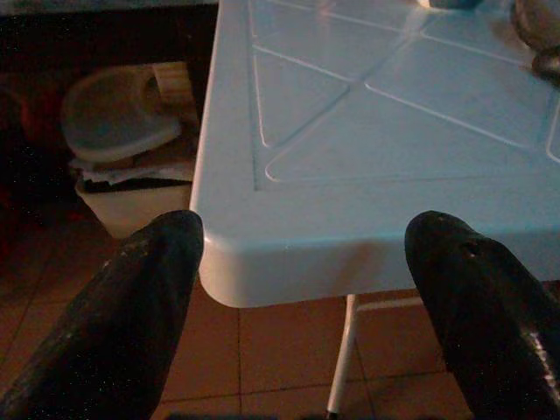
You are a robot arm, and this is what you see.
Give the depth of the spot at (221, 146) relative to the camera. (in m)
0.180 metres
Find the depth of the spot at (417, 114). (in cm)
19.9 centimetres
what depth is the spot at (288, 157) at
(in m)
0.172 metres
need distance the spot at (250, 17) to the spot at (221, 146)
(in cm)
20.0 centimetres
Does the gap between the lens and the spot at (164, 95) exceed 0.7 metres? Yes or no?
yes
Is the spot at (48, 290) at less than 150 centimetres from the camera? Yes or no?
yes
